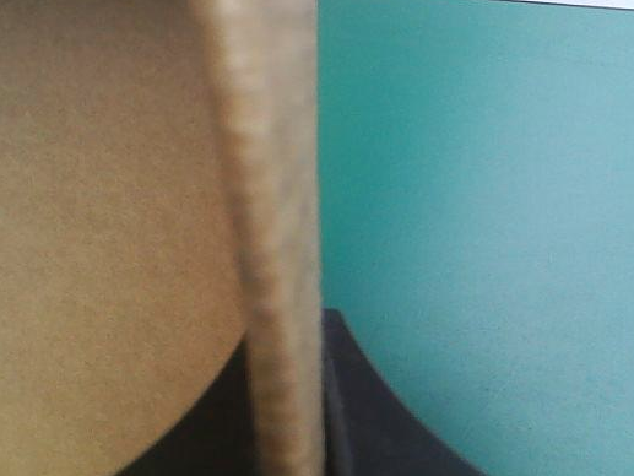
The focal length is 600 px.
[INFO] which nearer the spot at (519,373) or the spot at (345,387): the spot at (345,387)
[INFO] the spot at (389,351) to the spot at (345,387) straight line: 13.3 in
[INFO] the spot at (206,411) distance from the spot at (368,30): 19.4 in
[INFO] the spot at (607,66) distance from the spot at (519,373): 9.2 in
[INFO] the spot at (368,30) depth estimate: 20.7 in
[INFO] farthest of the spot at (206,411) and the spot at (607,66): the spot at (607,66)
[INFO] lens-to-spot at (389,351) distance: 16.6 in
